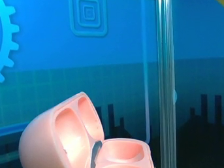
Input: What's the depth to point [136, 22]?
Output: 755 millimeters.
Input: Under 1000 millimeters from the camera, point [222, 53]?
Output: Yep.
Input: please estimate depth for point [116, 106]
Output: 711 millimeters.
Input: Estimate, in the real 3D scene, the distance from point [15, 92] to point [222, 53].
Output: 541 millimeters.
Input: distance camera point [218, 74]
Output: 711 millimeters.
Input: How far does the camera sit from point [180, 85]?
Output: 805 millimeters.
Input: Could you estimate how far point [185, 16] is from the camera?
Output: 771 millimeters.
